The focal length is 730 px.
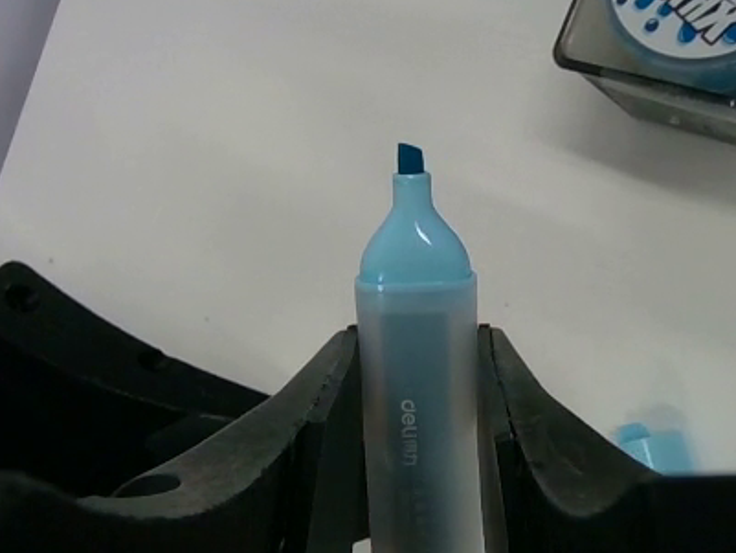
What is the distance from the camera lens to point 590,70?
0.215 metres

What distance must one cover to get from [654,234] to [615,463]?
199 mm

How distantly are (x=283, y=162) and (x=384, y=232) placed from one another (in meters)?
0.250

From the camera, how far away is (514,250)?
0.961ft

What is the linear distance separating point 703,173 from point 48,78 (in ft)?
1.521

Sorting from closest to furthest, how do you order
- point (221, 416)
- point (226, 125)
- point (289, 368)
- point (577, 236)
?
point (221, 416)
point (577, 236)
point (289, 368)
point (226, 125)

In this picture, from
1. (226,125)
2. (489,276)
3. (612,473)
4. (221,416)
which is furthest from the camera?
(226,125)

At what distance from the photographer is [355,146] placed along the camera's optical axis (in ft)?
1.160

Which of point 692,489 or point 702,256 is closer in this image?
point 692,489

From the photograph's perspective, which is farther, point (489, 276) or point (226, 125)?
point (226, 125)

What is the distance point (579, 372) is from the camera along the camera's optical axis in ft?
0.886

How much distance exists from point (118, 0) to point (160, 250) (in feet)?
0.612

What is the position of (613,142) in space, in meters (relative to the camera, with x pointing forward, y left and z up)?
(0.272, -0.096, 0.052)

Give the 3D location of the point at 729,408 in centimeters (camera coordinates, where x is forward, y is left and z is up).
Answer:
(23.6, -12.3, -4.5)

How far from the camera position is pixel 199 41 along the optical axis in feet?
1.436

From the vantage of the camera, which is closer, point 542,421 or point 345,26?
point 542,421

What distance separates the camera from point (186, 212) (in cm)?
42.4

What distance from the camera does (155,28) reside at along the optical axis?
0.467 meters

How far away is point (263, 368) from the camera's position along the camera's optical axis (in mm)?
371

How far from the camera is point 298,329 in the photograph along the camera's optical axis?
360mm

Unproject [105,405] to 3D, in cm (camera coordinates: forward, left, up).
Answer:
(17.2, 5.9, -2.9)

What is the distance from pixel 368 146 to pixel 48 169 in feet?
0.914

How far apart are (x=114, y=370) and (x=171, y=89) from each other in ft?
1.018
